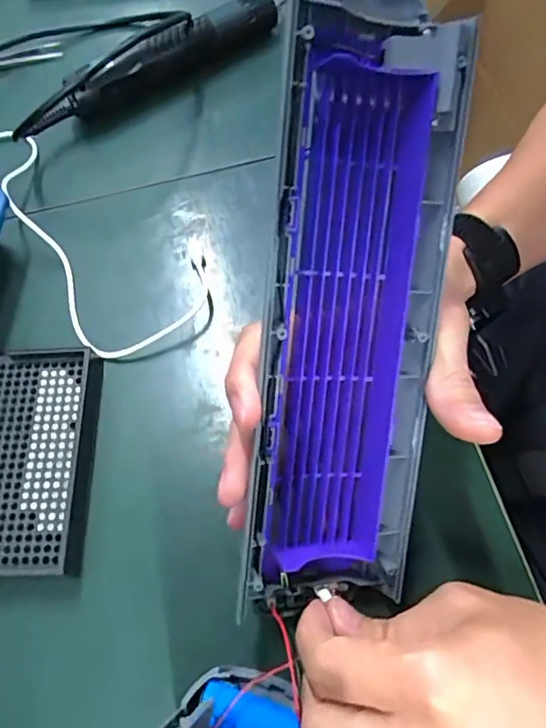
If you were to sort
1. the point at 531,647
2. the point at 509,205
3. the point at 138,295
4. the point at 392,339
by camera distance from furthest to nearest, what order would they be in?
1. the point at 138,295
2. the point at 509,205
3. the point at 392,339
4. the point at 531,647

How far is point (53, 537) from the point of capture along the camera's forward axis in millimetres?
312

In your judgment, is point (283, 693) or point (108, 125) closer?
point (283, 693)

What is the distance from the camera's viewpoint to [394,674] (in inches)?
8.46

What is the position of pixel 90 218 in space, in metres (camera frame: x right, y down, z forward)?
(-0.145, -0.116, 0.424)

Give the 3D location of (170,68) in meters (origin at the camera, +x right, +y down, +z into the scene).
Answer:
(-0.091, -0.261, 0.471)

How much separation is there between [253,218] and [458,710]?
31.9 cm

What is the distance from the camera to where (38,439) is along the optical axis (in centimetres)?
33.6

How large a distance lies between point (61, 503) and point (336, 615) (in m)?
0.16

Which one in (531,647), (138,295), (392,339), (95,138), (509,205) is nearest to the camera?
(531,647)

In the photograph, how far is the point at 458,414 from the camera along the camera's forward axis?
24.2 centimetres

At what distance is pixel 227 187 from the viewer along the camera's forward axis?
1.417 ft

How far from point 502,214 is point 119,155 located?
30.1 cm

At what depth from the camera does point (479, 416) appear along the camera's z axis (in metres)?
0.24

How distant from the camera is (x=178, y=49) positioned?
1.521ft

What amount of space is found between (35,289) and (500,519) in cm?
33.9

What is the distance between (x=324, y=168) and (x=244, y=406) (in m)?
0.11

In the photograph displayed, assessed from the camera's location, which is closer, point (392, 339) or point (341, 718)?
point (341, 718)

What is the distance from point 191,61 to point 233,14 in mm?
54

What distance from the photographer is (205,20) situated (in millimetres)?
469

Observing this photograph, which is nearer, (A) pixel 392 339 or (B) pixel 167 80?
(A) pixel 392 339

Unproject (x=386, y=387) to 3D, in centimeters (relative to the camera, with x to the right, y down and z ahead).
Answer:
(5.4, 1.1, 28.0)

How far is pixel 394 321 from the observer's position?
274 millimetres
